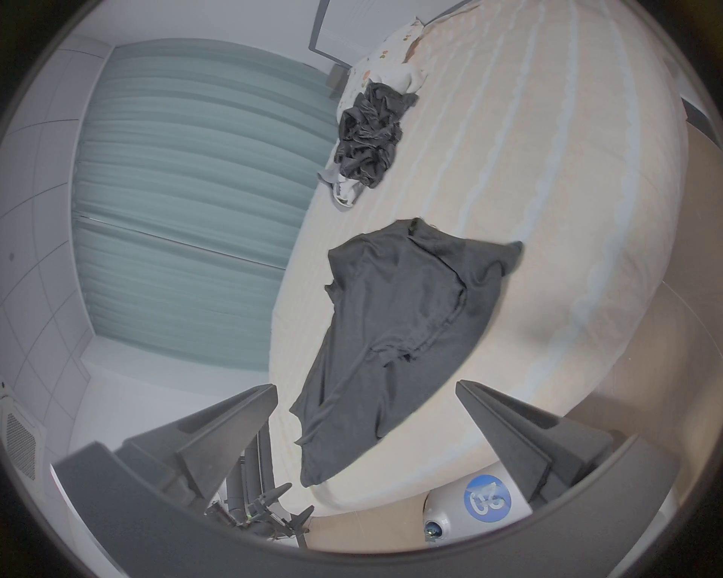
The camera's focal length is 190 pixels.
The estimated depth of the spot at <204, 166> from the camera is 105.8 centimeters.
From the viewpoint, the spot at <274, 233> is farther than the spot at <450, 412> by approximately 139.7 centimeters.
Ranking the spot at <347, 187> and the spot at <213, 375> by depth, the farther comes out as the spot at <213, 375>.
